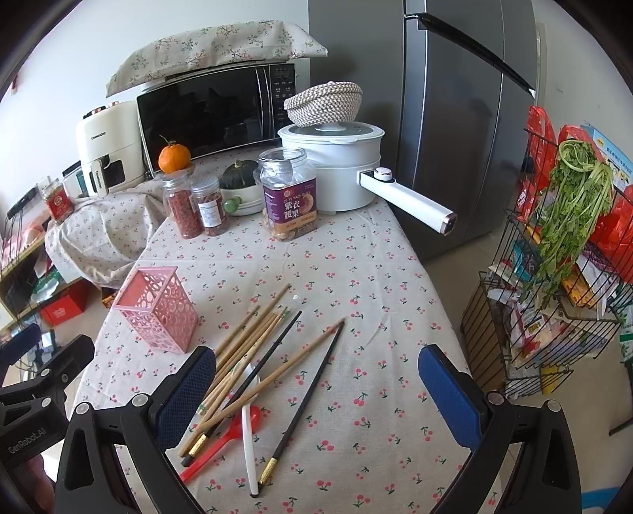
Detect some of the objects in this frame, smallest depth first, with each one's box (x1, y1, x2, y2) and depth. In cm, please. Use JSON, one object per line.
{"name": "black chopstick", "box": [258, 323, 344, 491], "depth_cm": 19.8}
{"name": "red plastic spoon", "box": [179, 405, 260, 483], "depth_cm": 21.6}
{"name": "wooden chopstick", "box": [190, 318, 345, 440], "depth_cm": 22.3}
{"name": "pink plastic basket", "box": [112, 266, 198, 353], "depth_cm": 23.0}
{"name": "wooden chopstick", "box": [179, 310, 286, 457], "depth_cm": 26.0}
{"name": "plastic jar", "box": [259, 147, 317, 240], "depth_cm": 38.6}
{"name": "woven basket", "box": [284, 81, 362, 127], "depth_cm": 39.0}
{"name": "plastic jar", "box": [163, 170, 202, 239], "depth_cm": 39.7}
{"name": "plastic jar", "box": [191, 175, 229, 236], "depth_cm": 43.1}
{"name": "black microwave oven", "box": [137, 63, 296, 174], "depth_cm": 49.3}

